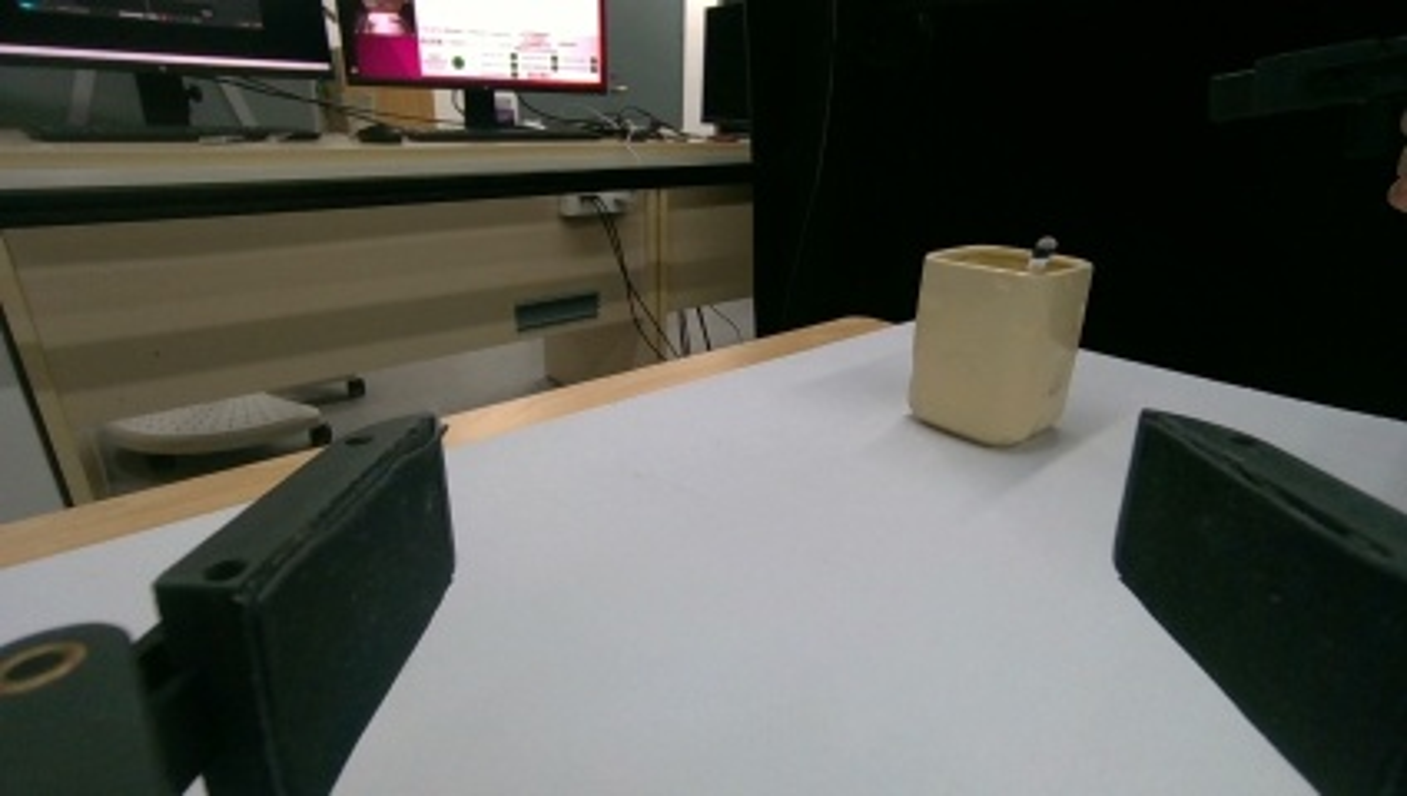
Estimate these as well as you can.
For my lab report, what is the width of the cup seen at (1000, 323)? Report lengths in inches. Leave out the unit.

3.7

